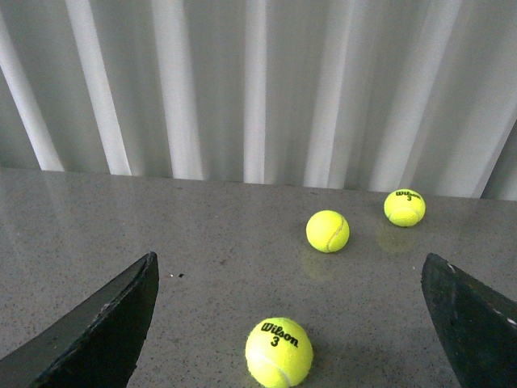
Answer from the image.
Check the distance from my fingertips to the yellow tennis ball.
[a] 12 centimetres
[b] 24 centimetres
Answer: [b] 24 centimetres
